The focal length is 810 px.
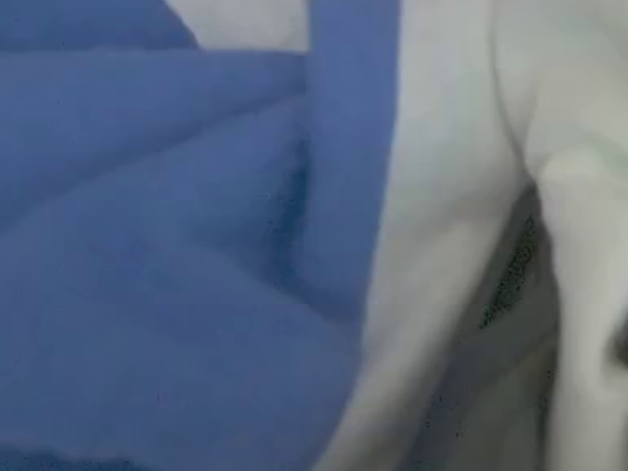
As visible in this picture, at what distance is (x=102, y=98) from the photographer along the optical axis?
9.8 cm

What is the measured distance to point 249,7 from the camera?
0.341 ft

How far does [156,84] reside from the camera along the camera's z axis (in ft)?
0.32

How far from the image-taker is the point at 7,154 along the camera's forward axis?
9.8cm

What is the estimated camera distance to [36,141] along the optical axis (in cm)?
9.8
